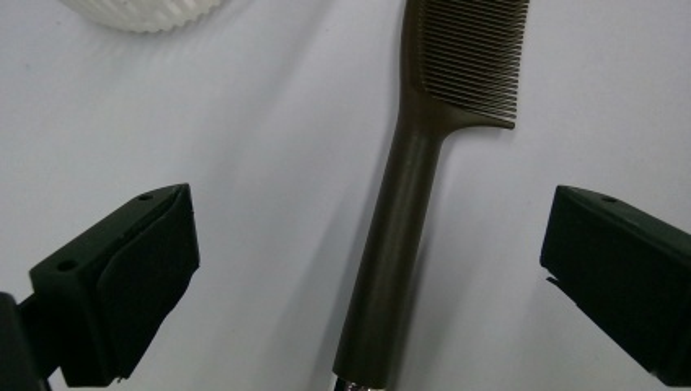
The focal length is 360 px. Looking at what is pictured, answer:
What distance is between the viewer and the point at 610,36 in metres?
0.149

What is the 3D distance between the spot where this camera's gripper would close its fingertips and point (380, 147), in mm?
42

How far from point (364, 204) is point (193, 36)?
0.374 feet

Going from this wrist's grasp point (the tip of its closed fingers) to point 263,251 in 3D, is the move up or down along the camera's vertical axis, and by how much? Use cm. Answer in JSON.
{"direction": "down", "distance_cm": 2.1}

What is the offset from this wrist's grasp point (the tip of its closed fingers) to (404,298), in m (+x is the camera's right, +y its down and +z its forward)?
(0.011, 0.035, 0.013)

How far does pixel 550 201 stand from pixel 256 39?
14.4cm

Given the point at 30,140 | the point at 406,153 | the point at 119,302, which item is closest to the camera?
the point at 119,302

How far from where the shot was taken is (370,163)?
0.480 feet

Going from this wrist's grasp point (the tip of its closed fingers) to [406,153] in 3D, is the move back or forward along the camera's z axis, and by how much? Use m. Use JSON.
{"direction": "forward", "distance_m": 0.022}

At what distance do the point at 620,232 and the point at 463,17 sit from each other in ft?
0.379

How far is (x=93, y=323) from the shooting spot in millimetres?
58

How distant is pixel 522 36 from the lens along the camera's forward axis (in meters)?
0.150

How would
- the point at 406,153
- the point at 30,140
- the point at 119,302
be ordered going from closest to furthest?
the point at 119,302, the point at 406,153, the point at 30,140

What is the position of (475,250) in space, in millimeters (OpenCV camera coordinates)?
(50, 21, 136)

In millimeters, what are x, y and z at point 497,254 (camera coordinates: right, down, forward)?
(58, 23, 135)

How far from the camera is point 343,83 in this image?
0.507ft

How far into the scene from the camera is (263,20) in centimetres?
16.4

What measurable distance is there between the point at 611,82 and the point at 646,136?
26 millimetres

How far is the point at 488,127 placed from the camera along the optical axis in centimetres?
14.5

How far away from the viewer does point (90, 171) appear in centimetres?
15.6

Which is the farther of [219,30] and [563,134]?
[219,30]

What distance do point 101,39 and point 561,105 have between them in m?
0.213

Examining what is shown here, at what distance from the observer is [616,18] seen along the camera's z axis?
150 mm

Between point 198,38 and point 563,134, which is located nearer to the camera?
point 563,134

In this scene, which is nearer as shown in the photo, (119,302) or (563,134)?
(119,302)

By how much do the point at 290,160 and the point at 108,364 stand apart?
0.100m

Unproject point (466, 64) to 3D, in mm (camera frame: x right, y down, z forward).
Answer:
(50, -54, 145)
